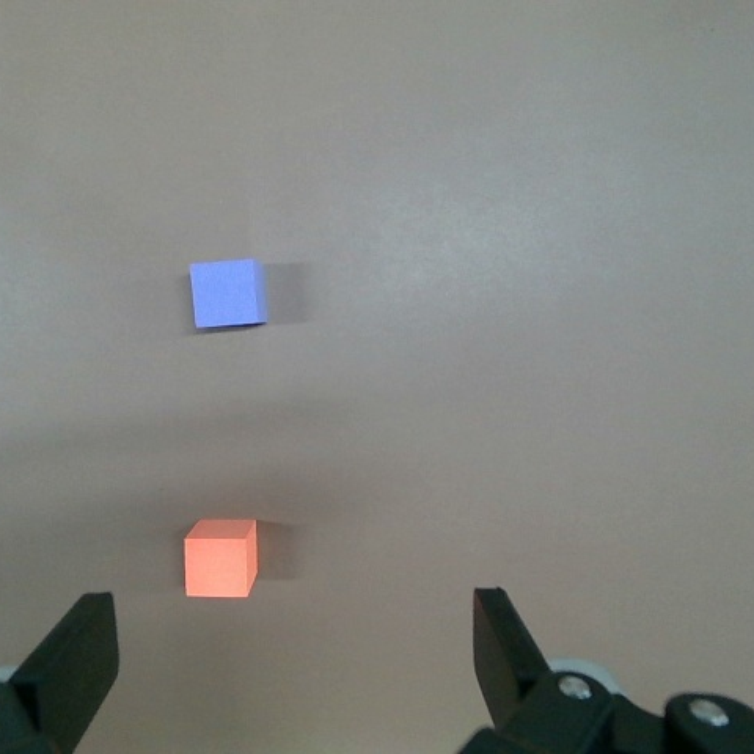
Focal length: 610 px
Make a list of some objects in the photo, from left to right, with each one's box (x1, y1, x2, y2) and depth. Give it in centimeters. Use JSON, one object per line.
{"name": "orange cube", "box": [184, 520, 258, 598], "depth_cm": 59.5}
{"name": "blue cube", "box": [190, 259, 267, 328], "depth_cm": 56.4}

